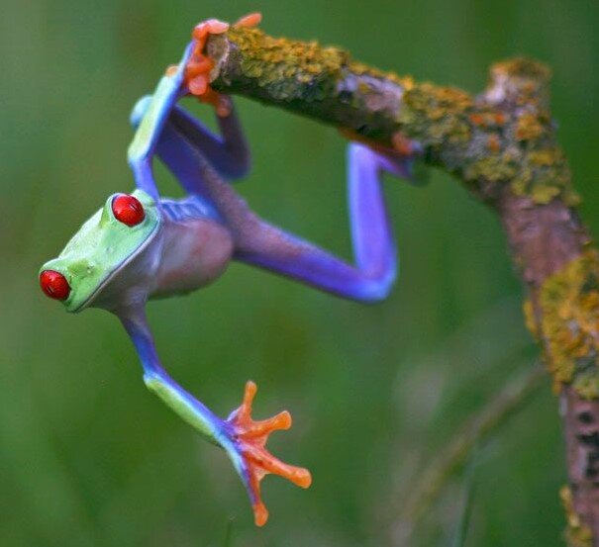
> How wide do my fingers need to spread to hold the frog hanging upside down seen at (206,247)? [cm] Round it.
around 5 centimeters
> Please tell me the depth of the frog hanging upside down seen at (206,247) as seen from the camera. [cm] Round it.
around 27 centimeters
